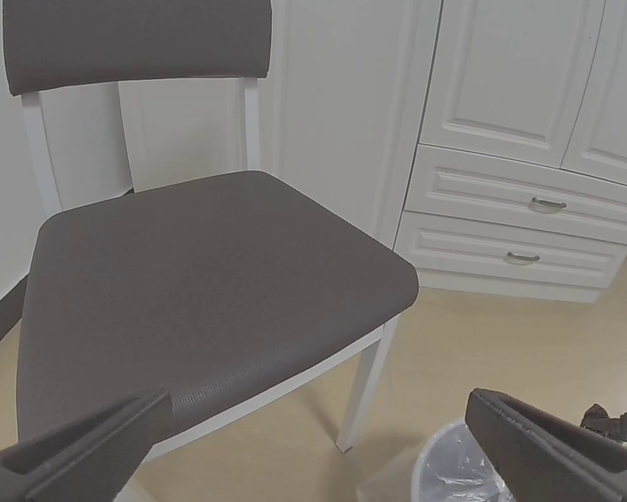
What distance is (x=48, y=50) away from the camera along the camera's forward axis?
291 millimetres

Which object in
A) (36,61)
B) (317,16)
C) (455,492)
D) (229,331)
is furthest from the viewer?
(317,16)

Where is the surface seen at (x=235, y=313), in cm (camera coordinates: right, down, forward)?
(-6.7, 5.4, 27.9)

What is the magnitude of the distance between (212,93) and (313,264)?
612 mm

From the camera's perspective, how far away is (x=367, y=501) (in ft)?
1.544

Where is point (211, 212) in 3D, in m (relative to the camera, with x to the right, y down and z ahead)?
(-0.133, -0.050, 0.419)

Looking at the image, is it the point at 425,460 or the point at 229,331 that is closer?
the point at 229,331

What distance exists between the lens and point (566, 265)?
884 mm

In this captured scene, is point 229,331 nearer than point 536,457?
No

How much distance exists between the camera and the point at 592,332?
856 millimetres

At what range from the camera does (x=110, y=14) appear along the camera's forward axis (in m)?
0.316

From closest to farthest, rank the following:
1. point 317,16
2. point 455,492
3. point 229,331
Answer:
point 229,331 → point 455,492 → point 317,16

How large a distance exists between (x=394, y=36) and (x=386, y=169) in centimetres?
31.8

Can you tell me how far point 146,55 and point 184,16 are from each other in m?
0.078

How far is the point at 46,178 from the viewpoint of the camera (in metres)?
0.369

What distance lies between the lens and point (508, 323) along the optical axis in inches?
35.06

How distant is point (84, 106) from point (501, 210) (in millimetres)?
1284

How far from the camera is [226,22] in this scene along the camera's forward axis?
0.412 m

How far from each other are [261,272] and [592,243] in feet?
3.413

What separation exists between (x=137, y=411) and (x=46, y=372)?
0.674ft

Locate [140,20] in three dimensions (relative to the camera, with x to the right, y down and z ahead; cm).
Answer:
(-22.8, -29.8, 34.2)

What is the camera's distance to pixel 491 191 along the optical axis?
787mm

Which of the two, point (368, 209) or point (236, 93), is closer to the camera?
point (236, 93)
